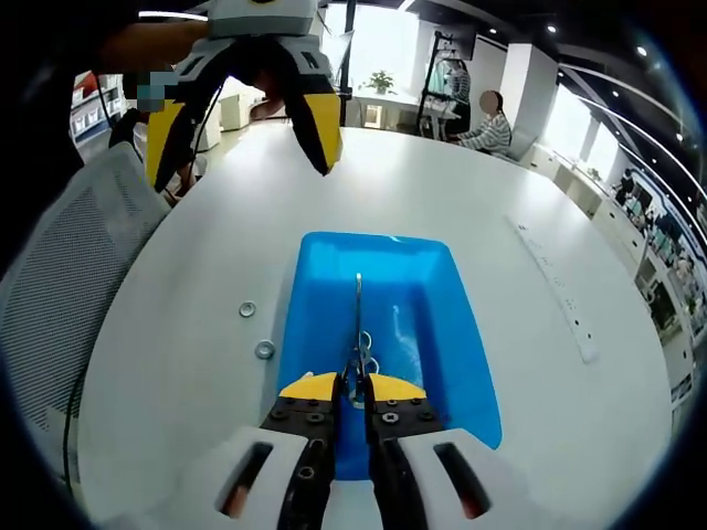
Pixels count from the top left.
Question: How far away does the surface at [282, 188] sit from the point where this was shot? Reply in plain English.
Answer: Along the camera's viewing axis, the surface at [282, 188] is 33.4 cm out.

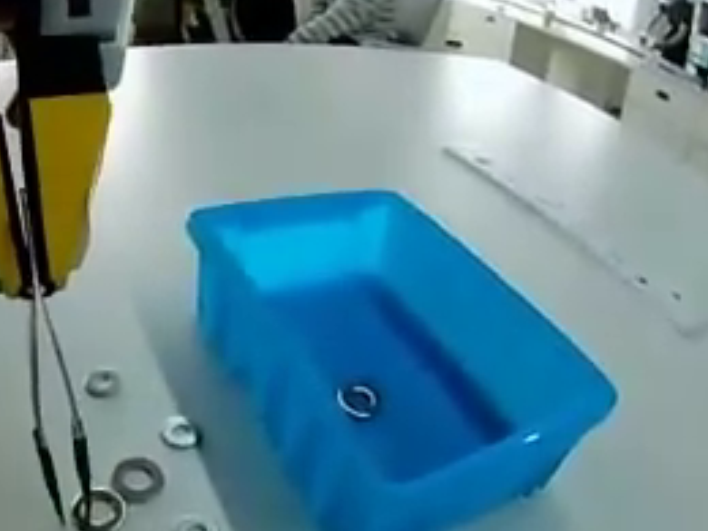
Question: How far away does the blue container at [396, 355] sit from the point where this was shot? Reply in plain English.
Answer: Along the camera's viewing axis, the blue container at [396, 355] is 27.9 cm out.

